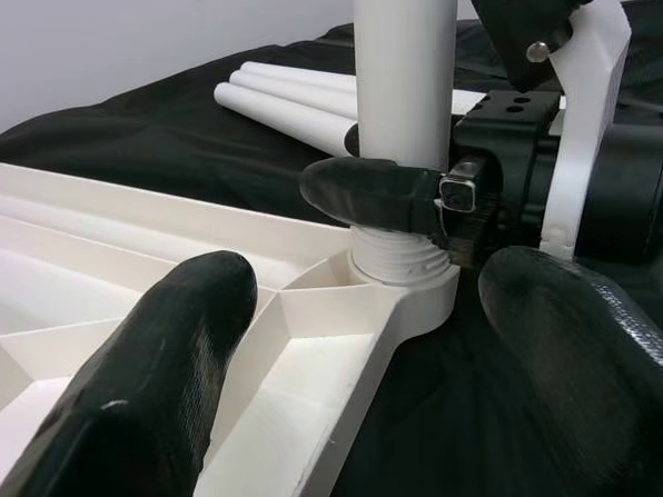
the corner socket seen at (409, 294) or the spot at (442, 151) farther away = the corner socket seen at (409, 294)
the spot at (445, 282) camera distance = 19 cm
farthest of the spot at (264, 403) and the spot at (582, 373) = the spot at (264, 403)
depth reading for the spot at (414, 113) = 15 cm
the spot at (543, 228) depth = 14 cm
measured depth of the spot at (375, 51) = 15 cm
